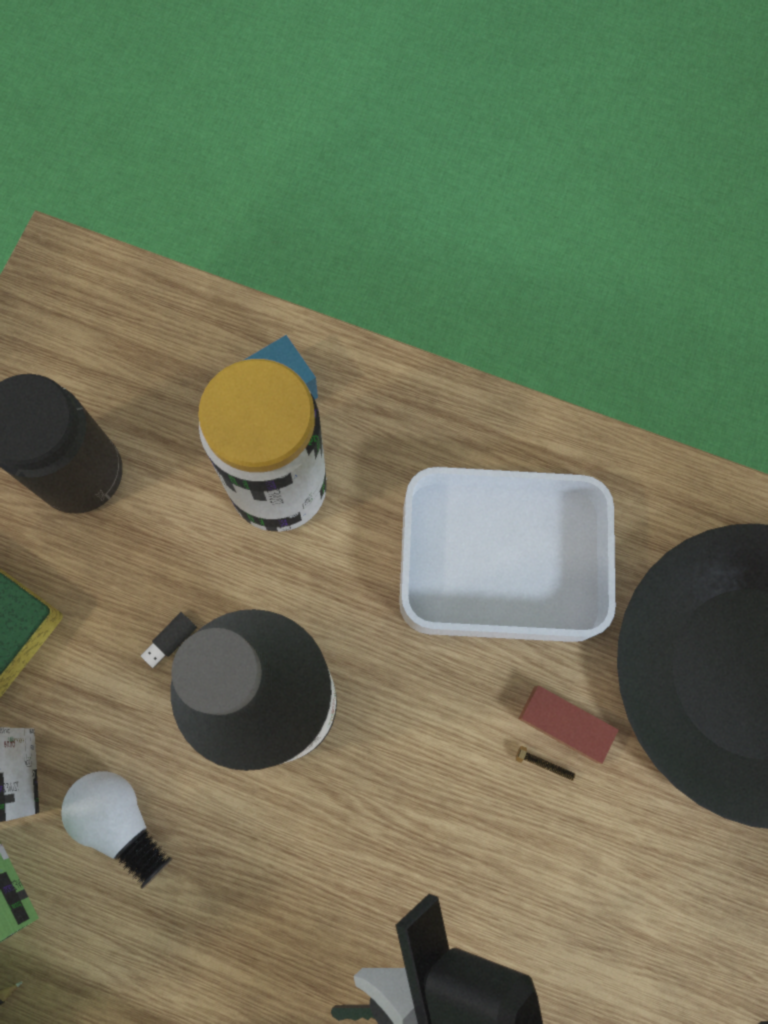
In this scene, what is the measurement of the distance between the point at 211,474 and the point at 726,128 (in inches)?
47.44

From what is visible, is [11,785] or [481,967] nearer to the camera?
[481,967]

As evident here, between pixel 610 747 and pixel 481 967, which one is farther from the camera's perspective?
pixel 610 747

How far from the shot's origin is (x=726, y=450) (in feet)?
4.324

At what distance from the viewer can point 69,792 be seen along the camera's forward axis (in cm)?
56.0

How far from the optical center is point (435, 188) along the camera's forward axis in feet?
4.623

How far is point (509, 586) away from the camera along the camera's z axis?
0.633 m

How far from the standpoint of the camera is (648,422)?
1325 mm

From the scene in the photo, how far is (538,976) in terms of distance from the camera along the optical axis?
57.5 centimetres

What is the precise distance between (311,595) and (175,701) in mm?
217

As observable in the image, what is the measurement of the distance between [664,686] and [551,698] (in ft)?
0.263

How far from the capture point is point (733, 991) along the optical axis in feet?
1.892

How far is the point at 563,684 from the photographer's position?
2.036 ft

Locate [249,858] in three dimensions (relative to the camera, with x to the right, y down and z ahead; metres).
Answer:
(-0.087, 0.225, 0.587)

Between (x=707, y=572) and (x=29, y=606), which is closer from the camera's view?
(x=29, y=606)

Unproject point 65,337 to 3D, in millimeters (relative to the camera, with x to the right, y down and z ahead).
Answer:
(-237, -130, 672)

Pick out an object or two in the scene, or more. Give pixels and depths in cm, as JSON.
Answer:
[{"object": "jar", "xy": [265, 443], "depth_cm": 49.5}, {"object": "tray", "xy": [507, 555], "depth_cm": 63.9}]

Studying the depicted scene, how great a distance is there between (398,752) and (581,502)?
21.9 centimetres
